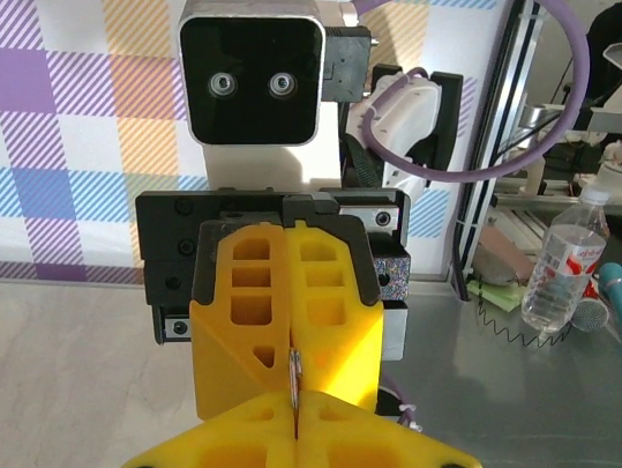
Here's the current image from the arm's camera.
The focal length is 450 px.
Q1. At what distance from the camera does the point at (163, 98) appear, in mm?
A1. 663 millimetres

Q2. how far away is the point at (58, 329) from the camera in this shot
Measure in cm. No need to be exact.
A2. 61 centimetres

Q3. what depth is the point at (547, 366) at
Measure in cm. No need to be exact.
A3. 64 centimetres

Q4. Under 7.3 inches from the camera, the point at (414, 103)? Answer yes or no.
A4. no

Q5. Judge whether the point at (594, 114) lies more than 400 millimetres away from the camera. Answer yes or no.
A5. yes

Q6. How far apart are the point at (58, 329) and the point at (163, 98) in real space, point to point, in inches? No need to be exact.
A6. 14 inches

